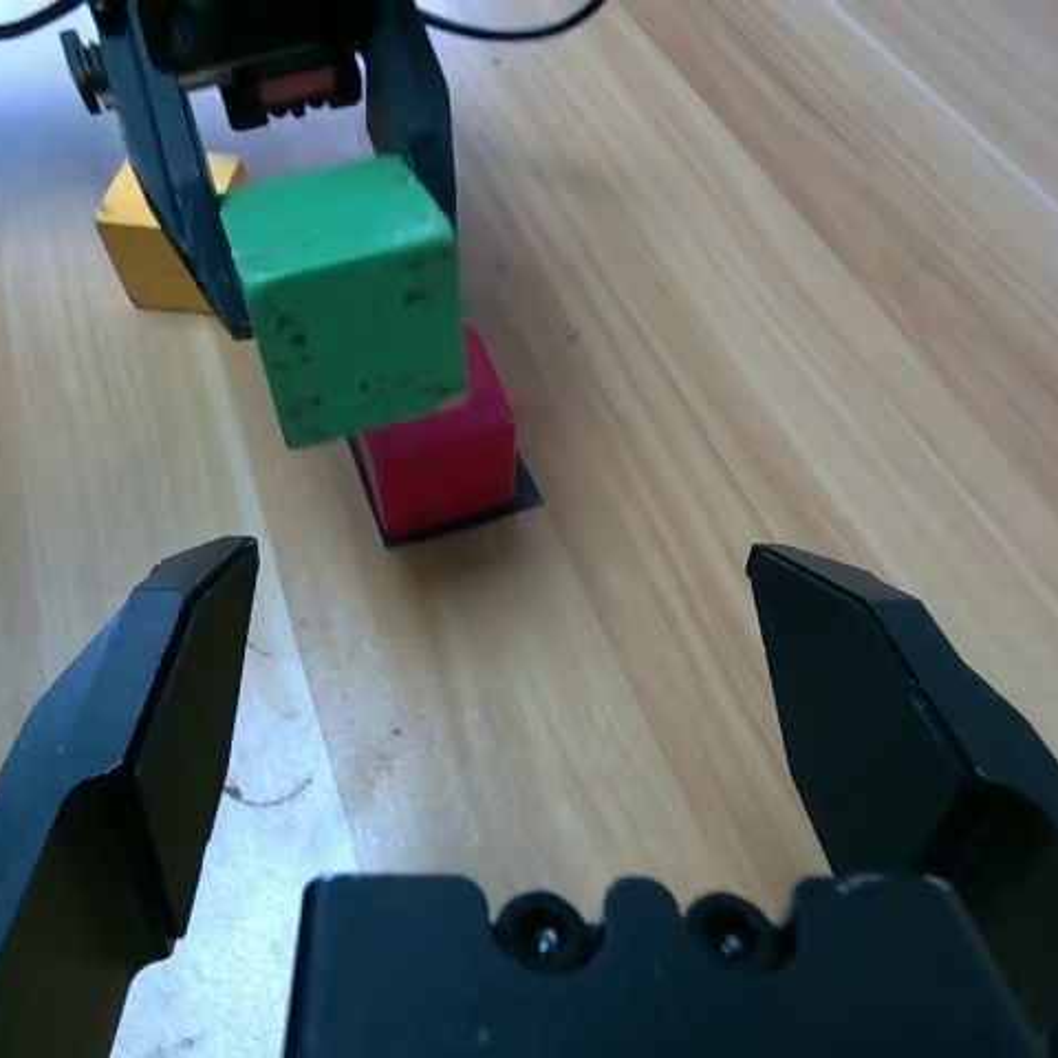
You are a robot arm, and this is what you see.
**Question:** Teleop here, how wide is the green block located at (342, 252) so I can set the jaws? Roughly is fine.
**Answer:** I'd say 4 cm.

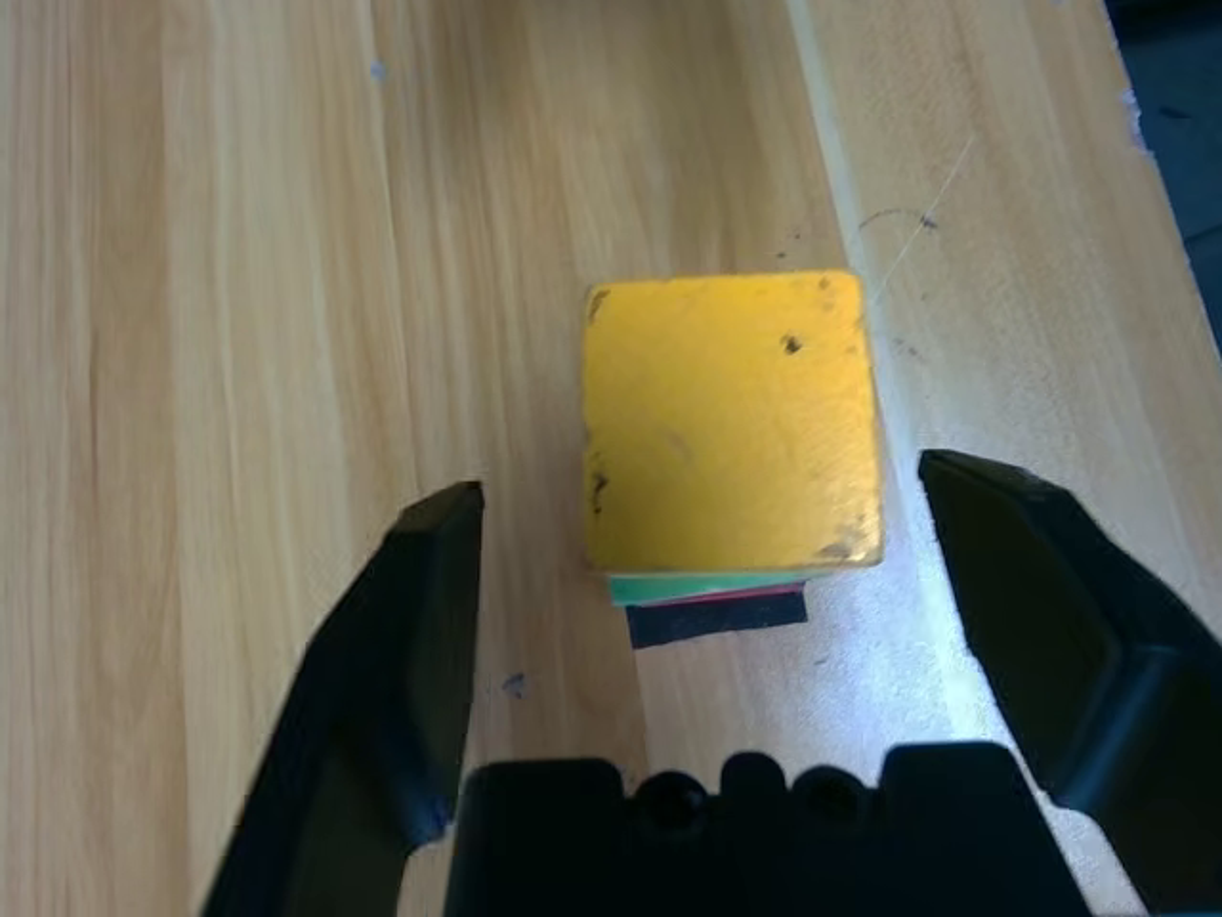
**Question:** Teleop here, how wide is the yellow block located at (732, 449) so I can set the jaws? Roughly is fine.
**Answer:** I'd say 4 cm.

